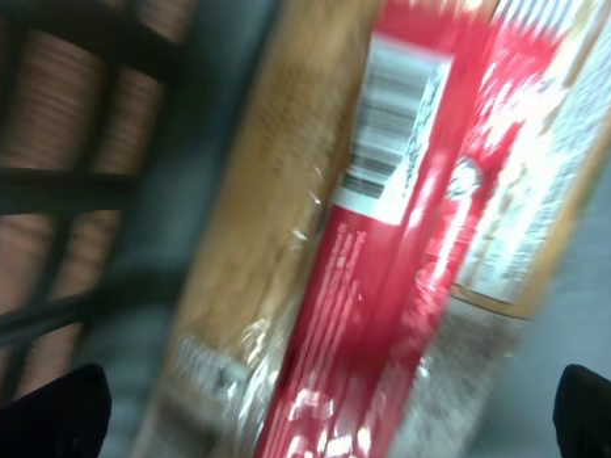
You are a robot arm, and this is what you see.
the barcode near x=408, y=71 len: 0.034 meters.
